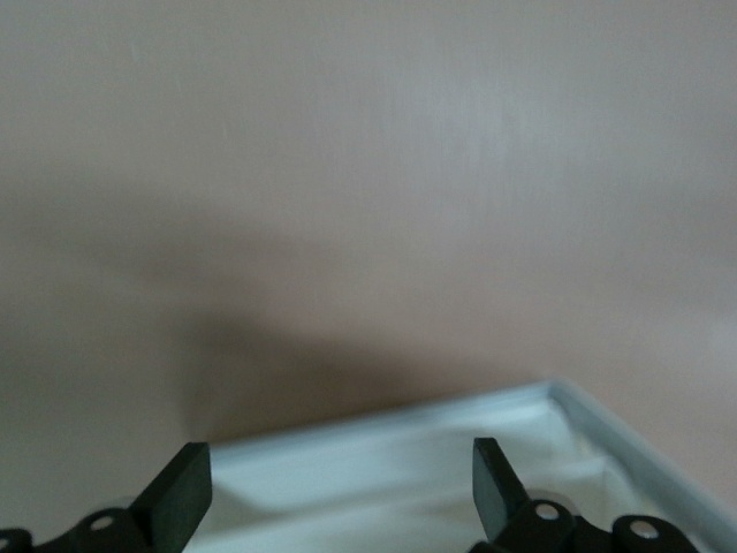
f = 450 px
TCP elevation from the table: 14.5 centimetres
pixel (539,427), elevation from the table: 3.0 centimetres
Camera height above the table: 28.9 centimetres
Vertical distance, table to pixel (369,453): 2.4 centimetres
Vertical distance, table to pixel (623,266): 0.0 centimetres
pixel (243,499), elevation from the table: 3.0 centimetres
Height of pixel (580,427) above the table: 5.0 centimetres
